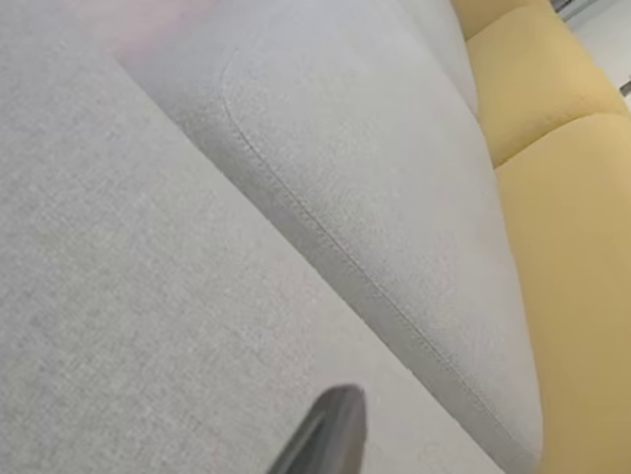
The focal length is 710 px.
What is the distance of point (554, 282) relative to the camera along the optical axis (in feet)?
3.742

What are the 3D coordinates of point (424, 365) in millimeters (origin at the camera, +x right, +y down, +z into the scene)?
(104, 124, 688)

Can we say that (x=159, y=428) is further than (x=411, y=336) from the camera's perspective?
No

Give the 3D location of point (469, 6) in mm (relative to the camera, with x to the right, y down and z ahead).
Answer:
(590, -879, 2804)

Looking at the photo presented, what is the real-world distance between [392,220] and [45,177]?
0.433m

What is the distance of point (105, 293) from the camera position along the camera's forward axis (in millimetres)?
306

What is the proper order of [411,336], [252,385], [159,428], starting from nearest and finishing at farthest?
[159,428] < [252,385] < [411,336]

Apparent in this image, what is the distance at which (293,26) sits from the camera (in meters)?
0.872

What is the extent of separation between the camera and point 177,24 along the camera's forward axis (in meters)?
1.563

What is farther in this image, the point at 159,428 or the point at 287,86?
the point at 287,86

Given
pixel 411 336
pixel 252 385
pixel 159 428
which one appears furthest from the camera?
pixel 411 336

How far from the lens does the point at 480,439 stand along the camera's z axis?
2.370 ft

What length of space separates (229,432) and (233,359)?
42 mm

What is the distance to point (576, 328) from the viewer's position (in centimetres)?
100.0

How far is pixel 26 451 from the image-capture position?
9.27 inches

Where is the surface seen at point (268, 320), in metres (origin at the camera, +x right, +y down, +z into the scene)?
(-0.023, 0.044, 0.387)

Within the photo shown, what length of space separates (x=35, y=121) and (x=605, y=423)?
0.715m

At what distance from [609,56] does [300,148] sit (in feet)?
7.873

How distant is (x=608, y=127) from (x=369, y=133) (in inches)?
36.53

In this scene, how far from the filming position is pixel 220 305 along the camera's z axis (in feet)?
1.184

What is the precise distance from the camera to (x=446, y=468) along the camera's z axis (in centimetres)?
44.5

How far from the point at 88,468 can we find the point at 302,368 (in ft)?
0.492
